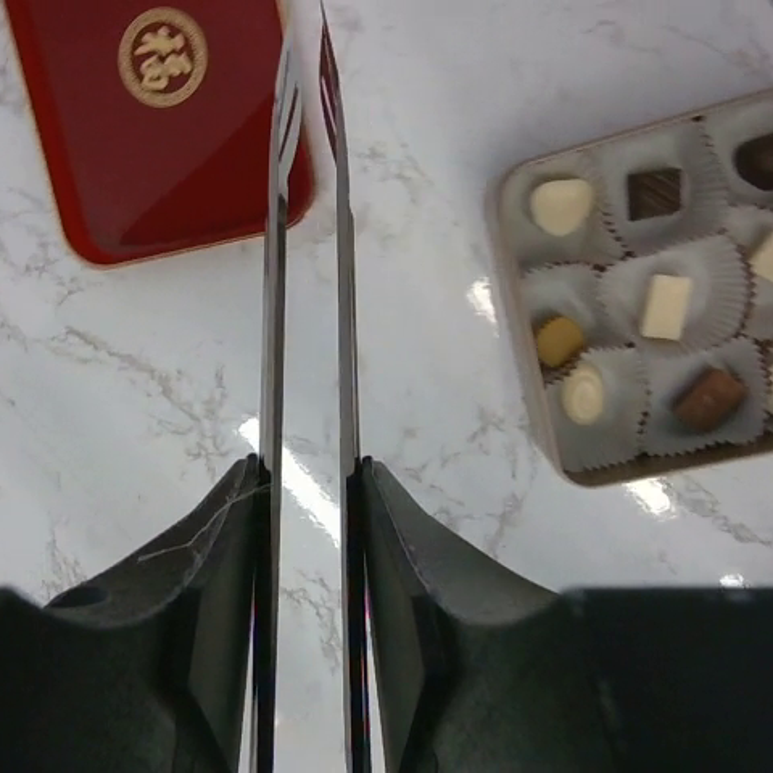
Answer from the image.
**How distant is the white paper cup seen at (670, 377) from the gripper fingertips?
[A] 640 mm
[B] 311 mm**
B

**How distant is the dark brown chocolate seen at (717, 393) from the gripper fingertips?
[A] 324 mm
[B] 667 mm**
A

